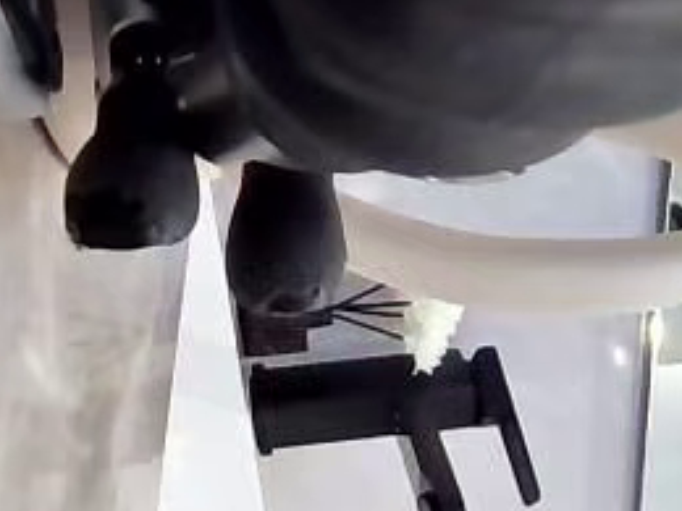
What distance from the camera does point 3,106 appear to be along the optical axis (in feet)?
0.372

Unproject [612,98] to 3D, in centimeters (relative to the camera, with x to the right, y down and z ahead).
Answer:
(2.4, -1.4, 7.2)

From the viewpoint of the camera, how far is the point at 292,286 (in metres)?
0.109

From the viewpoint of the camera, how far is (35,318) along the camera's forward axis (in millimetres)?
154

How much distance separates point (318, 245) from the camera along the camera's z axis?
0.110 m

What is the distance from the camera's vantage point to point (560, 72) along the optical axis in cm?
6.7

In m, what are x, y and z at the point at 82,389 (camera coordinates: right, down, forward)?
(-0.059, 0.030, 0.181)

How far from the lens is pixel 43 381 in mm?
159

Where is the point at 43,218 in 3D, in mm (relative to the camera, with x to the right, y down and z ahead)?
(-58, -7, 151)

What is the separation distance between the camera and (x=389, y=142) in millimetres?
79

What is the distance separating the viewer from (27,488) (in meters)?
0.156

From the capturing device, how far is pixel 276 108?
78mm
